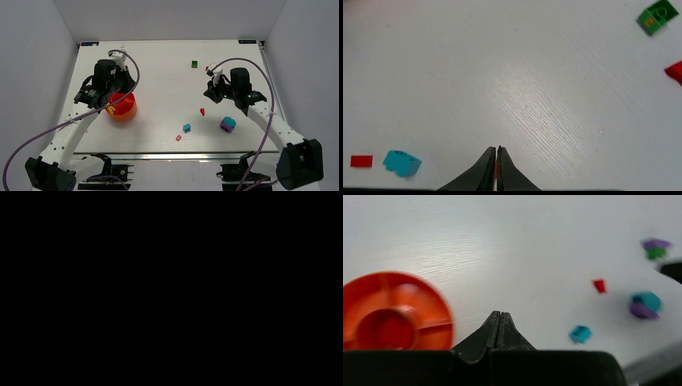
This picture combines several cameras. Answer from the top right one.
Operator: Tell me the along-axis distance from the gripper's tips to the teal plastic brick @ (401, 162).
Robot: Approx. 53 mm.
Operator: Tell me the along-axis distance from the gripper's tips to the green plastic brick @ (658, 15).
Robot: Approx. 219 mm.
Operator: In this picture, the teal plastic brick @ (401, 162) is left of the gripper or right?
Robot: Left.
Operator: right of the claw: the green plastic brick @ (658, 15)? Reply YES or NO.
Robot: YES.
